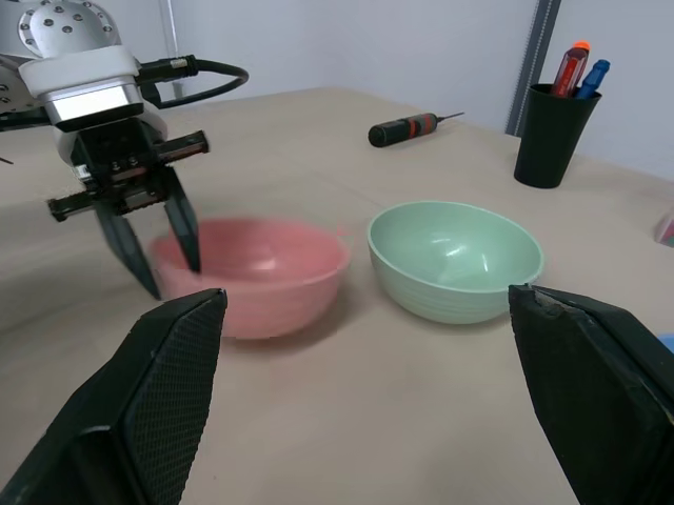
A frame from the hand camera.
the point at 523,360 depth value: 9 centimeters.
dist the point at 523,360 to the point at 442,301: 19 centimeters.
which nearer the point at 185,228 or the point at 530,29: The point at 185,228.
the point at 262,370 distance from viewpoint: 27 centimeters.
camera-to-point at 279,300 distance: 25 centimeters.
the point at 442,301 or the point at 509,279 farther away: The point at 509,279.
